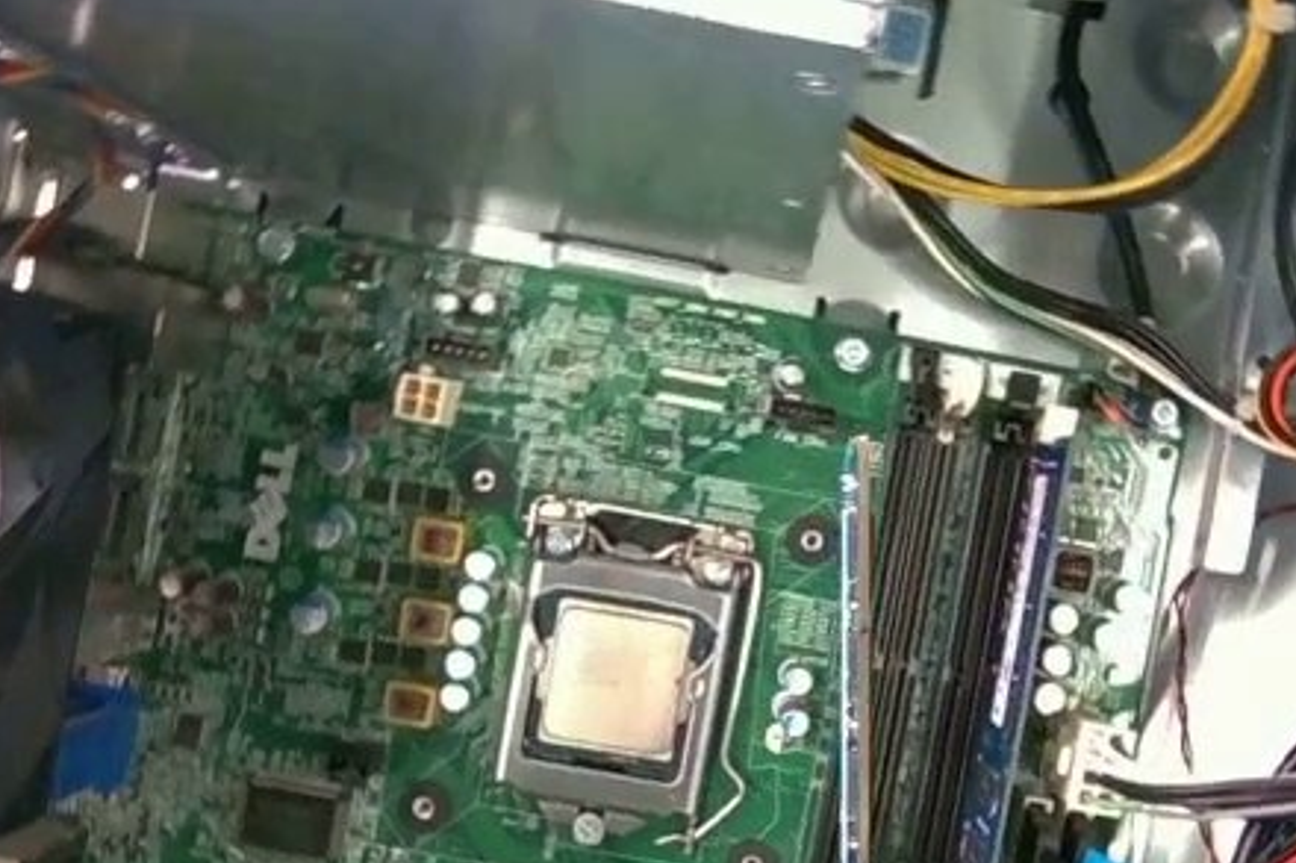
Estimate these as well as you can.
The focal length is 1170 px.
What's the minimum gripper opening that fits around the processor socket near x=643, y=599? No need to be exact. Don't use digits. Five centimetres
